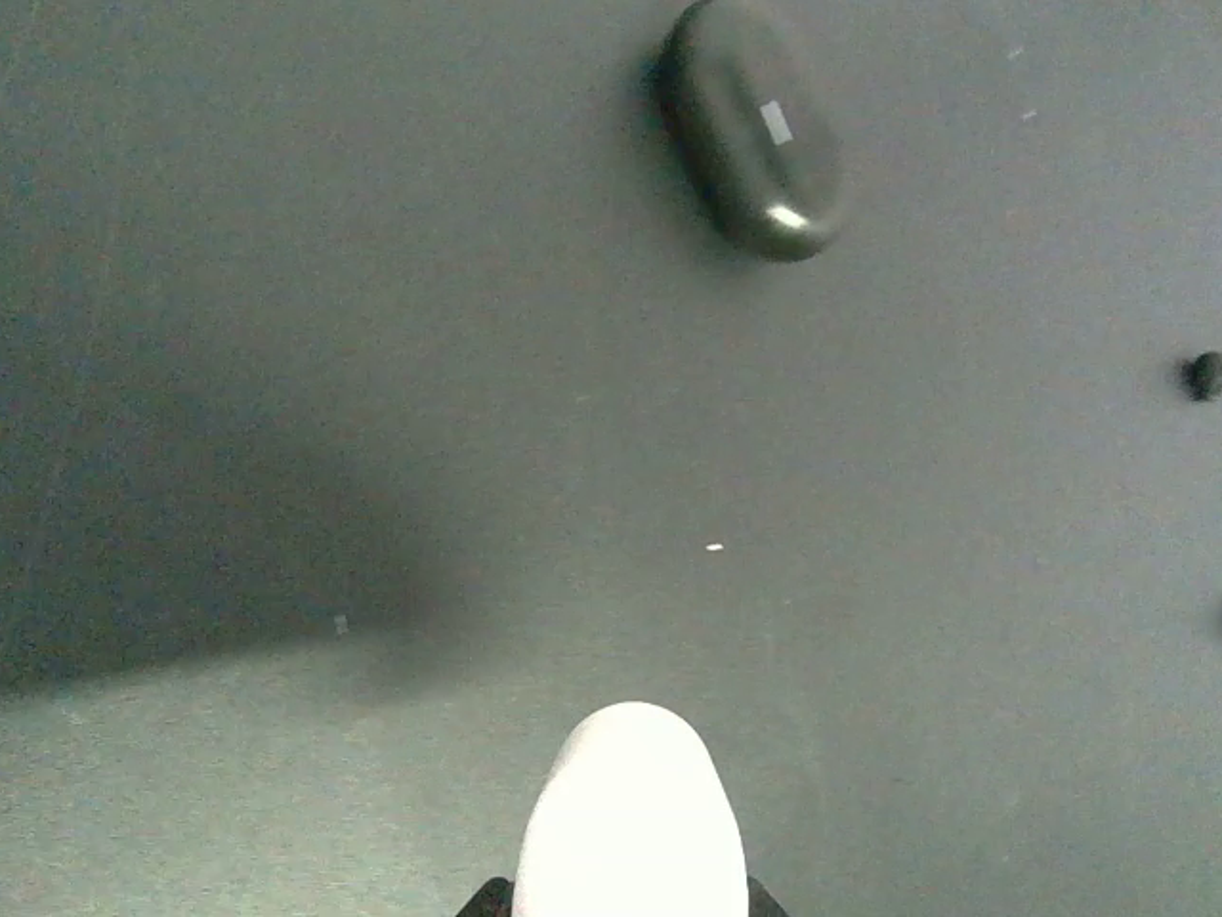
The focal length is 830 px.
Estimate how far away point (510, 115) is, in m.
0.177
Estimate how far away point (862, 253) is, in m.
0.244
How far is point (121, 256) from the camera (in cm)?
13.2
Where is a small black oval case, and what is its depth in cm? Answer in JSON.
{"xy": [749, 123], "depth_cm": 19.0}
